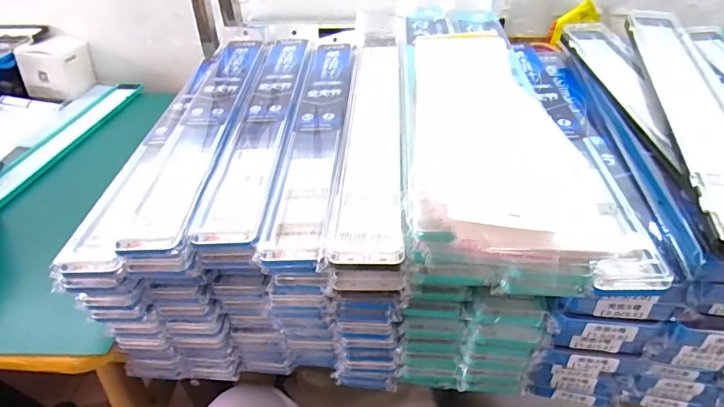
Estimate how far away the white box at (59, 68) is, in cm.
95.6
